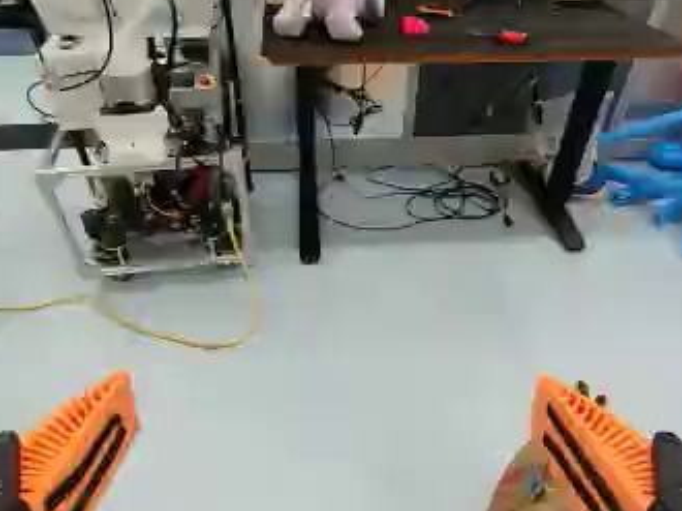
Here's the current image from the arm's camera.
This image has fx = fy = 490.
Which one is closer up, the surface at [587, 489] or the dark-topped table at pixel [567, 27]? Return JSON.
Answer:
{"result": "surface at [587, 489]"}
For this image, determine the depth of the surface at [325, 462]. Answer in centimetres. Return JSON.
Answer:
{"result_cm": 106.0}
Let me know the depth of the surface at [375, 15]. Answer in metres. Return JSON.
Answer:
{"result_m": 1.350}
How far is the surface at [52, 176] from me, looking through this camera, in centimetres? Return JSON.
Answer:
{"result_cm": 116.7}
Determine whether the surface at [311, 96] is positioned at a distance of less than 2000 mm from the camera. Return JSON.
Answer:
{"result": true}
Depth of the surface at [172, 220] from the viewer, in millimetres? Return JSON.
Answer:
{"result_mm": 1494}
